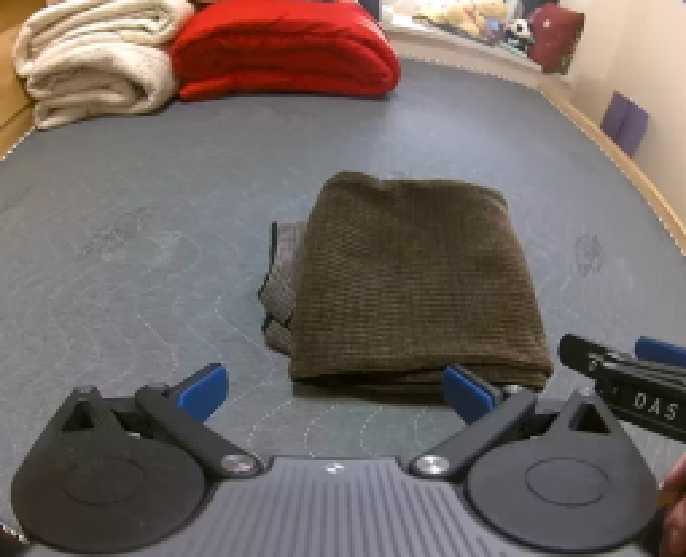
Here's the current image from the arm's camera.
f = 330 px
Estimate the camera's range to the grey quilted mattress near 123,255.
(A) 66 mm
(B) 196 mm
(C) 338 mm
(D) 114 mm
(C)
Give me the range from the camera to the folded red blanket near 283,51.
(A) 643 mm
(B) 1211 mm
(A)
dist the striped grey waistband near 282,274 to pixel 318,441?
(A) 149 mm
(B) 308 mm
(A)
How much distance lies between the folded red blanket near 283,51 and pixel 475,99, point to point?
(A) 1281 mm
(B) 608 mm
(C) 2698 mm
(B)
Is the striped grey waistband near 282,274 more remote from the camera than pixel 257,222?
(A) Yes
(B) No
(B)
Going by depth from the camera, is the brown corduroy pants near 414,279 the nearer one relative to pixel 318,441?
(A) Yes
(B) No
(B)
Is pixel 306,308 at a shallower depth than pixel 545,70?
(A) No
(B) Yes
(B)
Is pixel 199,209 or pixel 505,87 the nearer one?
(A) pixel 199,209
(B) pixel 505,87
(A)
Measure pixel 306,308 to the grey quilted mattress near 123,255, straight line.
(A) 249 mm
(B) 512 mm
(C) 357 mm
(A)
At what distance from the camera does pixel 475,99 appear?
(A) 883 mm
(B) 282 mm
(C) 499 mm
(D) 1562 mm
(A)
